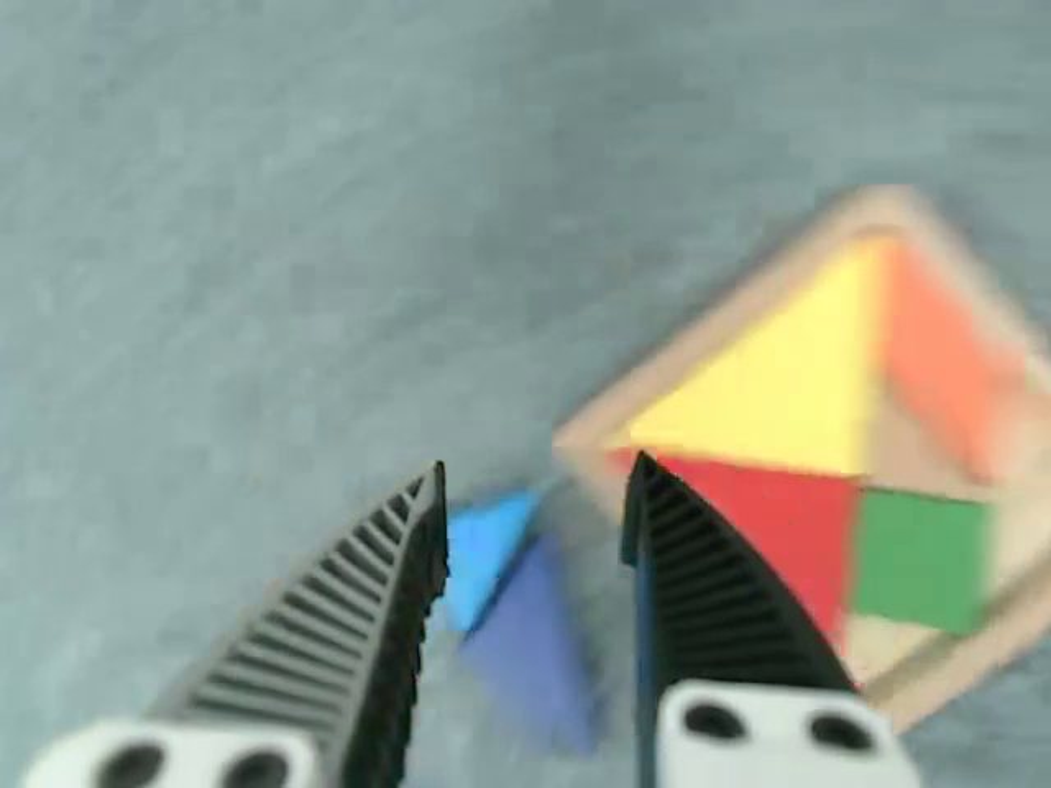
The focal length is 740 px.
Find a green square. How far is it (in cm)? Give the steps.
Pixel: (922, 550)
Edge pixels: (854, 551), (984, 570)
Apparent size = √((984 − 854)² + (570 − 551)²) = 131 px
Real size ≈ 3.4 cm
Distance from the camera = focal length × real size ÷ apparent size = 740 × 3.4 ÷ 131 = 19.2 cm
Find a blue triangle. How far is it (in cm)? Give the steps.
Pixel: (523, 649)
Edge pixels: (474, 668), (579, 641)
Apparent size = √((579 − 474)² + (668 − 641)²) = 108 px
Real size ≈ 3.0 cm
Distance from the camera = focal length × real size ÷ apparent size = 740 × 3.0 ÷ 108 = 20.6 cm
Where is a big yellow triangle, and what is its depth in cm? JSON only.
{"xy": [785, 398], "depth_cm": 20.1}
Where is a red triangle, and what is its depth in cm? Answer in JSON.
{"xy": [793, 516], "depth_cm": 20.0}
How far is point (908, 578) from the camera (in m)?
0.199
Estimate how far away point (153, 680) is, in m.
0.220
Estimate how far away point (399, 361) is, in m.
0.217
